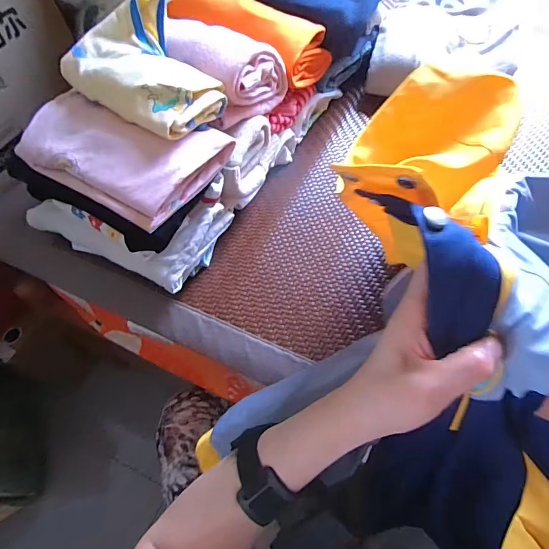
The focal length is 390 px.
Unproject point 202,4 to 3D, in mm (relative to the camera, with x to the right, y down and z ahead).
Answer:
(-95, -362, 515)

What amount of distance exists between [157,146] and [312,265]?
0.23 m

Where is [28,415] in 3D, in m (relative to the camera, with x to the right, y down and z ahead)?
(-0.561, 0.323, 0.932)

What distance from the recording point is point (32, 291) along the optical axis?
25.60 inches

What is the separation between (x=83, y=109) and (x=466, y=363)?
0.43 meters

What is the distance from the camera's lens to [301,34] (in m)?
0.51

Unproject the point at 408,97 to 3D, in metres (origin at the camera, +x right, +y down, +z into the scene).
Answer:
(0.132, -0.174, 0.370)

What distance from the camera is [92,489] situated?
1.31m

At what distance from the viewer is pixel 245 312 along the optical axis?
0.46 m

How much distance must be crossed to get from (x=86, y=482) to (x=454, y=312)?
1413 millimetres

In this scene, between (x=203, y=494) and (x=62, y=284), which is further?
(x=62, y=284)

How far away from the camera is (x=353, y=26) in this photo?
1.767ft

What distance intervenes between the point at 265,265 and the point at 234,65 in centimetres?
22.9

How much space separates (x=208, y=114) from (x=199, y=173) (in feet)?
0.21

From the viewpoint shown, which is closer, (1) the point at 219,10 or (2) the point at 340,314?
(2) the point at 340,314

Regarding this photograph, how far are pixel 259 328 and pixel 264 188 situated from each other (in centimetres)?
21.7

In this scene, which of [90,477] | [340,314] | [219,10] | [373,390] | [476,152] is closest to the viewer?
[373,390]

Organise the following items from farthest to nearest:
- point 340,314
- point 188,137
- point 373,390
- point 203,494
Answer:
point 340,314
point 188,137
point 203,494
point 373,390

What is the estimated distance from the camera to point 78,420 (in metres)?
1.08

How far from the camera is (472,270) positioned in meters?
0.21

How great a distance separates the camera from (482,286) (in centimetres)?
21.6

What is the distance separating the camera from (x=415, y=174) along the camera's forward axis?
0.764ft
